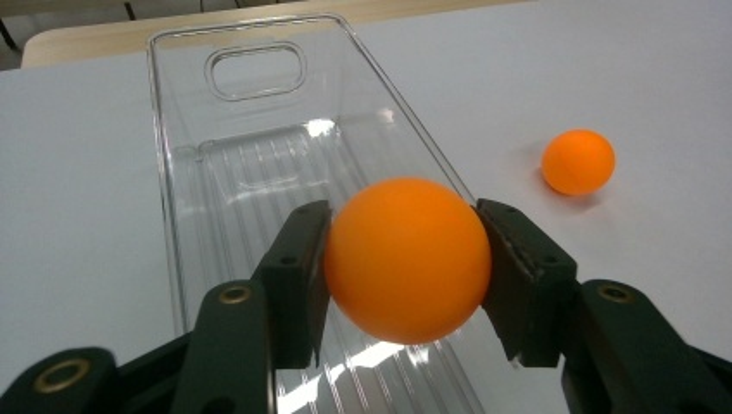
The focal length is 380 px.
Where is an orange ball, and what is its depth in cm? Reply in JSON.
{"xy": [577, 161], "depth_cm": 21.4}
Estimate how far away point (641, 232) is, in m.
0.225
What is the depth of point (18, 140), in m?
0.228
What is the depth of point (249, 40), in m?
0.199
